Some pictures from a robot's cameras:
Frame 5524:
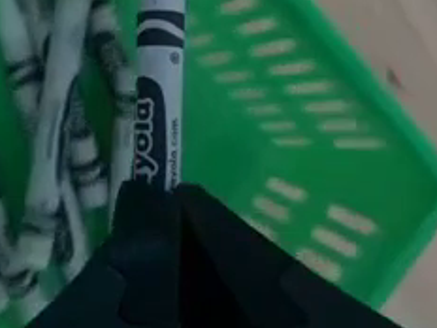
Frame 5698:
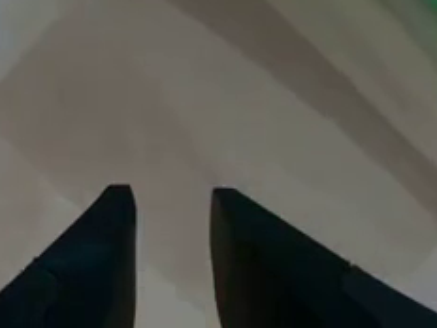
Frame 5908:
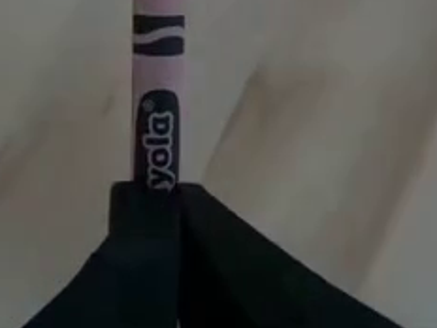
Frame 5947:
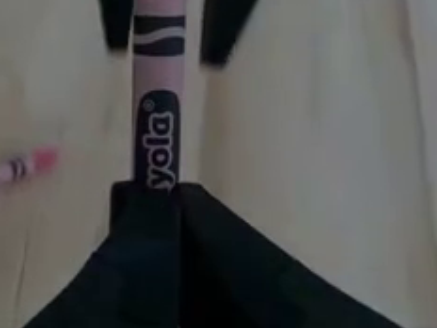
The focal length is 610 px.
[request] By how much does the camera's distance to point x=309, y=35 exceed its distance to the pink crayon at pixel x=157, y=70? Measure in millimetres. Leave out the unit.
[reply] 286
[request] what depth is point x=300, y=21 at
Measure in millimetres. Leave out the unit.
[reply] 387
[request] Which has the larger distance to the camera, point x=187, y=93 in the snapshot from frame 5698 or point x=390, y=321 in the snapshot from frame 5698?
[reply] point x=187, y=93 in the snapshot from frame 5698
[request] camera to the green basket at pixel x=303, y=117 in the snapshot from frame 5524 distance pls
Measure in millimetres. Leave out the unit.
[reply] 168
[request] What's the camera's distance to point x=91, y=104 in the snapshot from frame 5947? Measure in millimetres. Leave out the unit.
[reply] 307
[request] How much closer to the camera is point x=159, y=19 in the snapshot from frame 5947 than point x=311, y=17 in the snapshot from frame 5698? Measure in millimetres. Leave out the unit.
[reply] 112
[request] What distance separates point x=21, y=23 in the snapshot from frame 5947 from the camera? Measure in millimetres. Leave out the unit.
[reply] 309
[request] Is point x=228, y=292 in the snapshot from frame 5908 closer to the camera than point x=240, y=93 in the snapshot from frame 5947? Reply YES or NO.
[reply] YES
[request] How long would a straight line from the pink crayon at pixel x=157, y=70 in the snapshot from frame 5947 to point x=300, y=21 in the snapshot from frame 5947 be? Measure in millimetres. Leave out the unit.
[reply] 302
